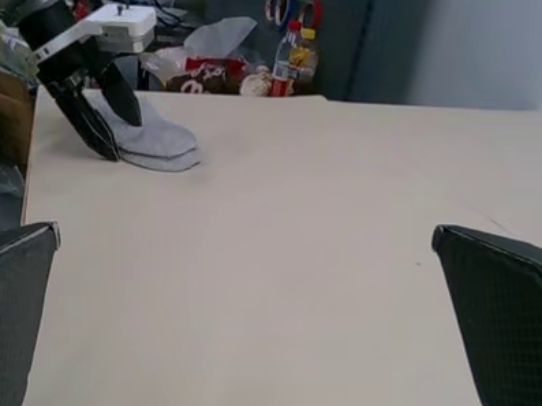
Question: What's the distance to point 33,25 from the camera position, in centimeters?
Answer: Roughly 40.9 cm.

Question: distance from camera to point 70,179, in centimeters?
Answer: Roughly 44.5 cm.

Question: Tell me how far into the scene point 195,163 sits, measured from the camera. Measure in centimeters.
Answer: Roughly 49.8 cm.

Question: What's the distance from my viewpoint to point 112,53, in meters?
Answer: Roughly 0.441 m.

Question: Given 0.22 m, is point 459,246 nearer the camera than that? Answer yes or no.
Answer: Yes.

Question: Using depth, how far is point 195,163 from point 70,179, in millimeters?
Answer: Roughly 115 mm.

